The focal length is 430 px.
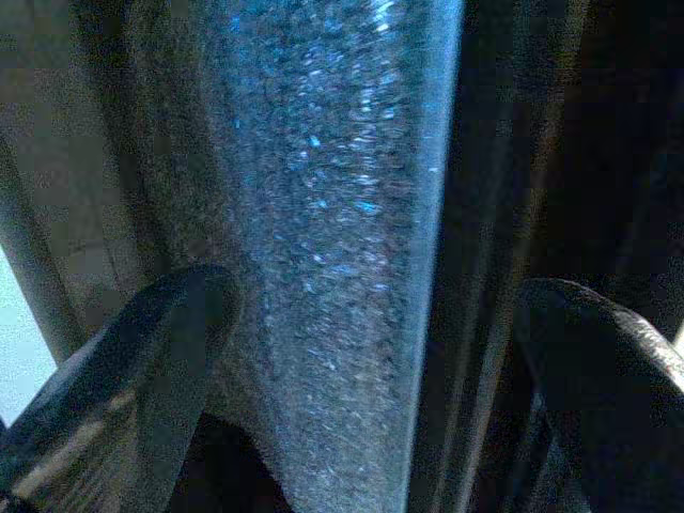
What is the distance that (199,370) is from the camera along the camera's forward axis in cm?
8.2

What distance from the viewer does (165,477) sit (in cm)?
6.8

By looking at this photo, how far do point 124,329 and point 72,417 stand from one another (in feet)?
0.047

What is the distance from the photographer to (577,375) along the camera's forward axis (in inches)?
3.06

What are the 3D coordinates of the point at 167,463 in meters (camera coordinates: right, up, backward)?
(-0.028, -0.034, -0.068)

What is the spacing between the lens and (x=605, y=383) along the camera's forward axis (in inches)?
2.78

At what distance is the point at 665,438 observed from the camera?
0.060 metres

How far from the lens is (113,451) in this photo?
55 millimetres

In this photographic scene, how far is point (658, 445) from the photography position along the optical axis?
0.061 m

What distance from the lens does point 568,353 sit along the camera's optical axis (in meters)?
0.081

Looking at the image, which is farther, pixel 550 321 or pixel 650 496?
pixel 550 321

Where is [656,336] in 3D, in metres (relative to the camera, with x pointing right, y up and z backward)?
(0.049, -0.013, -0.067)

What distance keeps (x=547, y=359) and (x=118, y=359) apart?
78 millimetres

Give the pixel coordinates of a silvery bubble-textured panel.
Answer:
[332,214]

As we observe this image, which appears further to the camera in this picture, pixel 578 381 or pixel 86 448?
pixel 578 381

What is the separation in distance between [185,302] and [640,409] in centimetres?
7.3
